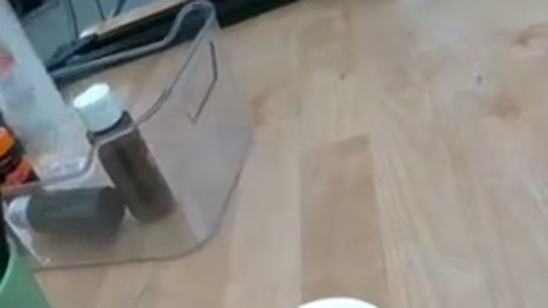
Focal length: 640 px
estimated 3D distance, the surface at [507, 220] to the surface at [14, 303] (m)	0.251
nearer to lens (the surface at [507, 220] / the surface at [317, 170])	surface at [507, 220]
depth order the surface at [2, 103] vs the surface at [301, 8] - farther	surface at [301, 8]
the surface at [222, 129] depth (from camera) (m)	0.456
the surface at [317, 170] to the surface at [2, 103] straight line (m)	0.262
camera depth of the surface at [14, 303] (m)	0.247
